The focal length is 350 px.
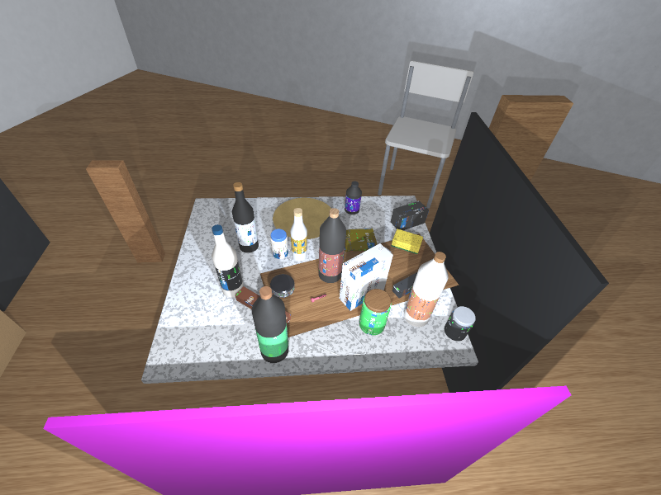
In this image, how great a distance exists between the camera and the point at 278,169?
113.52 inches

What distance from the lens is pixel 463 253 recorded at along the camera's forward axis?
1.487 metres

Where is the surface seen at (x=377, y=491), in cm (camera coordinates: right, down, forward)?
(18.6, 97.4, 139.3)

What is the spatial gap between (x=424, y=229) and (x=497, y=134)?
34.53 inches

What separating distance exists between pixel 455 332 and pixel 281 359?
55.5cm

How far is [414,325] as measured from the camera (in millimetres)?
1174

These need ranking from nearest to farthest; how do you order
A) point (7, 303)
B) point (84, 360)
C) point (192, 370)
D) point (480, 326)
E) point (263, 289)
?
point (263, 289)
point (192, 370)
point (480, 326)
point (84, 360)
point (7, 303)

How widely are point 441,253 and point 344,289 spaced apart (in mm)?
352

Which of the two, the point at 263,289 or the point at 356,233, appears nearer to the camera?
the point at 263,289

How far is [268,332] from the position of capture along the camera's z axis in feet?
3.056

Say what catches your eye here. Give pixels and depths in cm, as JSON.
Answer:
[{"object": "bottle", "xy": [244, 221], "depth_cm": 125.3}, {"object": "plate", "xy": [311, 215], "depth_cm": 153.4}, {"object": "jar", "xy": [279, 243], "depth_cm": 129.0}]

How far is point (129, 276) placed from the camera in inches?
81.39

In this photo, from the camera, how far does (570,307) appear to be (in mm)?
901

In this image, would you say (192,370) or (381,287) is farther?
(381,287)

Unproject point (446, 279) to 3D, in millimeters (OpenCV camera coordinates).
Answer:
(338, 93, 1017)

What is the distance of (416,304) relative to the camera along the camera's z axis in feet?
3.610

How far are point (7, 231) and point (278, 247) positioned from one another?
167.8 centimetres

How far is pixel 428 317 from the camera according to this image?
1143 millimetres
